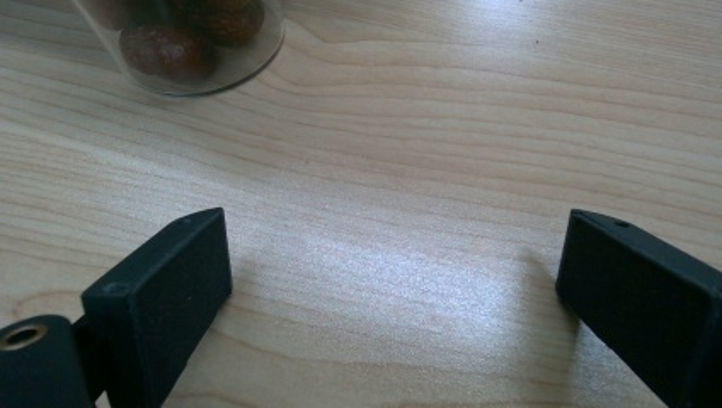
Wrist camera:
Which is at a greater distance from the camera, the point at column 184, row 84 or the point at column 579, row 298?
point at column 184, row 84
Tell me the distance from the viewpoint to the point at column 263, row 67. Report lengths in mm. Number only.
102
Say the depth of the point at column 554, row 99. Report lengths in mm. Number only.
96
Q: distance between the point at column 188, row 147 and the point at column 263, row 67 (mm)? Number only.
31
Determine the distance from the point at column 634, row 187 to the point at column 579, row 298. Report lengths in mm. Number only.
37
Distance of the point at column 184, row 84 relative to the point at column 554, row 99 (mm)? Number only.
94
